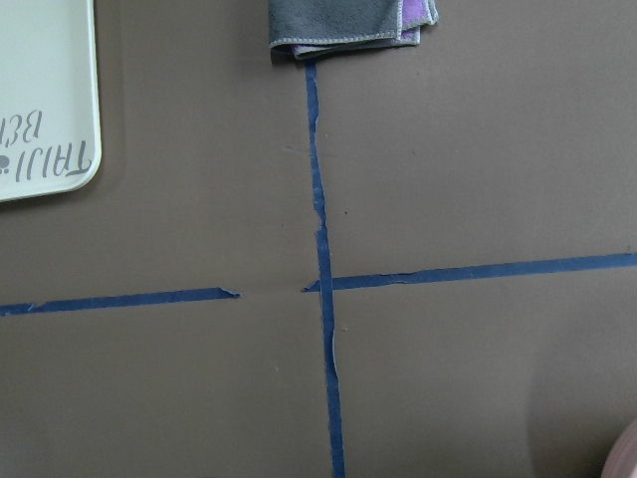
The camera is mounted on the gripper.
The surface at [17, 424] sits 409 mm from the camera.
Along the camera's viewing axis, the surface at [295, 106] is 400 mm out.
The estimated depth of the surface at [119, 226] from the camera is 413 mm.
